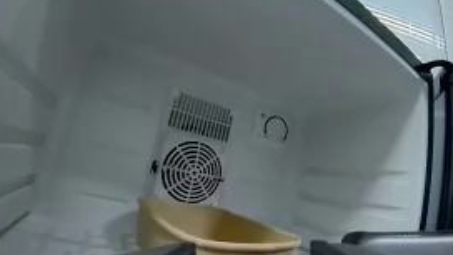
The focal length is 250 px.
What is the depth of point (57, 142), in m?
0.240
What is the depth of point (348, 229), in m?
0.297
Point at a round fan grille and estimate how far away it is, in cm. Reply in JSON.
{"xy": [190, 172], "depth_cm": 31.2}
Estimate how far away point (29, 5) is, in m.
0.109
